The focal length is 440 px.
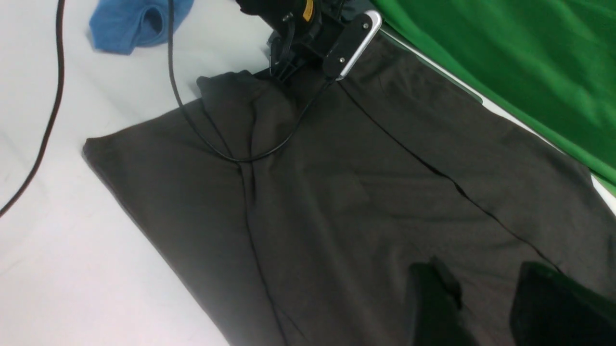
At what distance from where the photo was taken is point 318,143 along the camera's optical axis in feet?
1.89

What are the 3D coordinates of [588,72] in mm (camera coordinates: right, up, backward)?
(357, 143, -577)

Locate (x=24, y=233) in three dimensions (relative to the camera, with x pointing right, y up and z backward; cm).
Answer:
(-29.6, -5.4, -44.4)

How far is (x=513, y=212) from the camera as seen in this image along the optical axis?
0.56 metres

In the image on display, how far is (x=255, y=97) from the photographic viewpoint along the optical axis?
606 millimetres

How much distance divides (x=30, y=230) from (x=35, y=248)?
23 mm

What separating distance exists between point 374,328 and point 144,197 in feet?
0.94

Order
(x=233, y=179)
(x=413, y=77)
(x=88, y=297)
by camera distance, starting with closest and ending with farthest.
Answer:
(x=88, y=297)
(x=233, y=179)
(x=413, y=77)

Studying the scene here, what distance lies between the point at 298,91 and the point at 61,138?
0.31 metres

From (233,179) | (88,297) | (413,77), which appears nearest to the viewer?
(88,297)

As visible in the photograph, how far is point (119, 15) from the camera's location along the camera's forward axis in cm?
61.6

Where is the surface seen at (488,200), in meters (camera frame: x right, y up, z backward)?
(0.220, -0.025, -0.561)

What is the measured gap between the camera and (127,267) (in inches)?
17.31

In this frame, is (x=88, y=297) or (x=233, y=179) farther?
(x=233, y=179)

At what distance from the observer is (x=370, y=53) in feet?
2.30

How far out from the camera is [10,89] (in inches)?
21.72

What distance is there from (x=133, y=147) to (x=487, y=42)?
514mm

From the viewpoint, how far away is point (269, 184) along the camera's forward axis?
52.4 cm

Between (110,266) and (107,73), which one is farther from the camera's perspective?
(107,73)

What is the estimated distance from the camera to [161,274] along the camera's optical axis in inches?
17.36

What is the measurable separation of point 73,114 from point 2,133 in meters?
0.08

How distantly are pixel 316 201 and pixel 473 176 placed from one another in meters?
0.22

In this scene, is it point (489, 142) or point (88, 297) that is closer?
point (88, 297)
